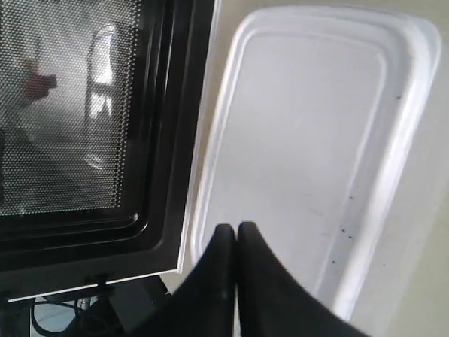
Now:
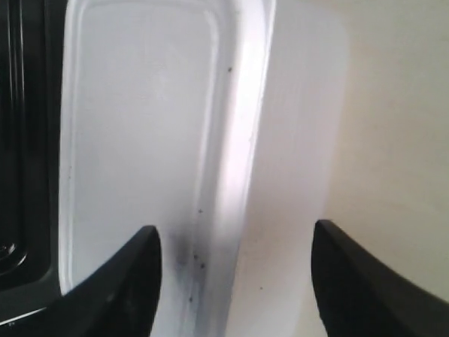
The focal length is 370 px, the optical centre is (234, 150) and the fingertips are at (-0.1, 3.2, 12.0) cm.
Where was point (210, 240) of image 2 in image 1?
[360, 220]
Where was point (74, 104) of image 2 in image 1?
[228, 107]
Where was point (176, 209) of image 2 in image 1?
[328, 195]
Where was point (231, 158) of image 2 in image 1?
[388, 162]
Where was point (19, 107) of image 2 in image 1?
[158, 103]
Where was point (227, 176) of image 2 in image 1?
[383, 174]
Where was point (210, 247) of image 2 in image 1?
[360, 225]
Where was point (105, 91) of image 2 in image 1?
[265, 100]
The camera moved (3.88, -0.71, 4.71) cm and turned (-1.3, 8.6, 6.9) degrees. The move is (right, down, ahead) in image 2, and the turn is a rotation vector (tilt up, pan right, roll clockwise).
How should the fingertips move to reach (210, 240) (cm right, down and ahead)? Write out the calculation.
In image 1: (360, 220)
Lens distortion: small
Corrected for the turn = (360, 220) rotated by (1.3, -8.6, -6.9) degrees = (307, 197)
Parallax in x = 307 - 210 = 97 px
Pixels from centre = 307 - 234 = 73 px
Depth = (focal length × move right - pixels from centre × move ahead) / parallax = (370 × 3.88 - 73 × 4.71) / 97 = (1435.6 - 343.83) / 97 = 1091.77 / 97 = 11.3 cm
Right of the camera = (x - centre x) × depth / focal length = (210 - 234) × 11.3 / 370 = -0.7 cm
Down from the camera = (y - centre y) × depth / focal length = (240 - 150) × 11.3 / 370 = 2.7 cm
Offset = (right, down, depth) - fingertips = (-0.7, 2.7, 11.3) - (-0.1, 3.2, 12.0) = (-0.6, -0.5, -0.7) cm
Between the fingers? yes
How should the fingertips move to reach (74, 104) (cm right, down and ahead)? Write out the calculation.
In image 1: (228, 107)
Lens distortion: small
Corrected for the turn = (228, 107) rotated by (1.3, -8.6, -6.9) degrees = (166, 102)
Parallax in x = 166 - 74 = 92 px
Pixels from centre = 166 - 234 = -68 px
Depth = (focal length × move right - pixels from centre × move ahead) / parallax = (370 × 3.88 - (-68) × 4.71) / 92 = (1435.6 - (-320.28)) / 92 = 1755.88 / 92 = 19.1 cm
Right of the camera = (x - centre x) × depth / focal length = (74 - 234) × 19.1 / 370 = -8.3 cm
Down from the camera = (y - centre y) × depth / focal length = (104 - 150) × 19.1 / 370 = -2.4 cm
Offset = (right, down, depth) - fingertips = (-8.3, -2.4, 19.1) - (-0.1, 3.2, 12.0) = (-8.2, -5.6, 7.1) cm
Between the fingers? no
